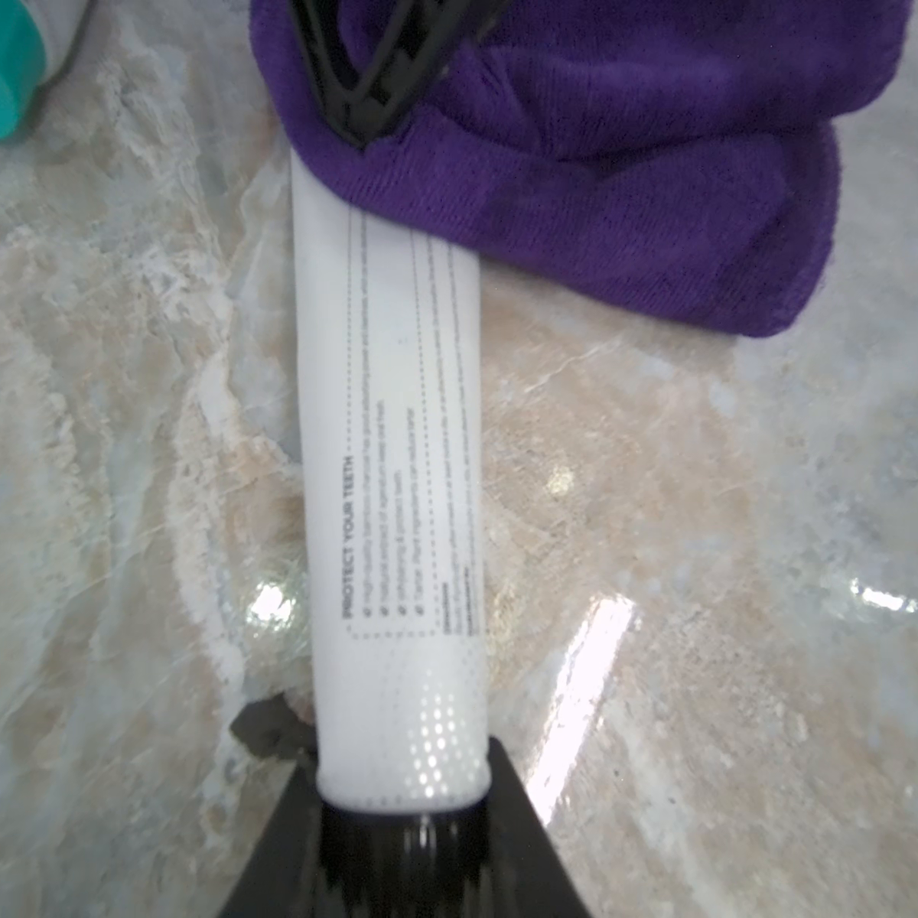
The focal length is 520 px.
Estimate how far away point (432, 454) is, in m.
0.097
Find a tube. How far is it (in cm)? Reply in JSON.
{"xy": [387, 284], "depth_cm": 11.1}
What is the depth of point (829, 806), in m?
0.108
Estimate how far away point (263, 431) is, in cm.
11.3
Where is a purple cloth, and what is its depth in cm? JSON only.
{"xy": [616, 148], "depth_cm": 11.7}
